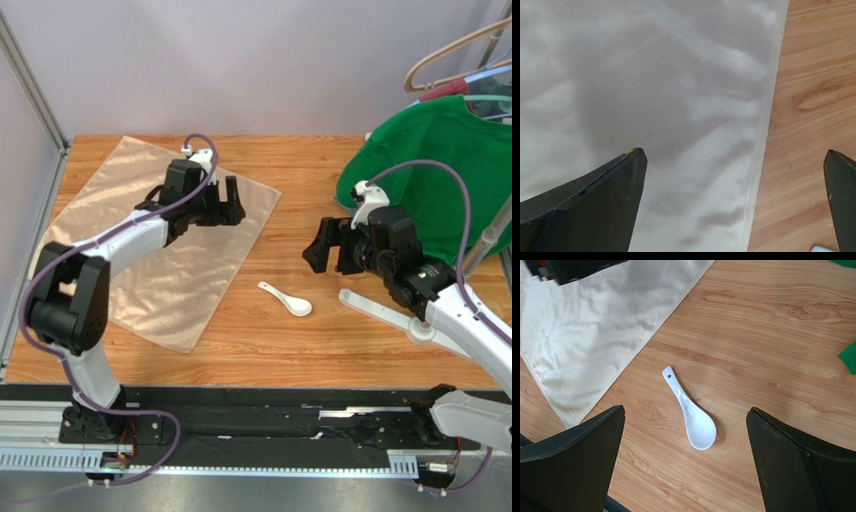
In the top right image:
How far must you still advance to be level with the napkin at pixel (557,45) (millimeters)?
Roughly 92 millimeters.
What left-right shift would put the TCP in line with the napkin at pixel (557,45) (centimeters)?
11.7 centimeters to the left.
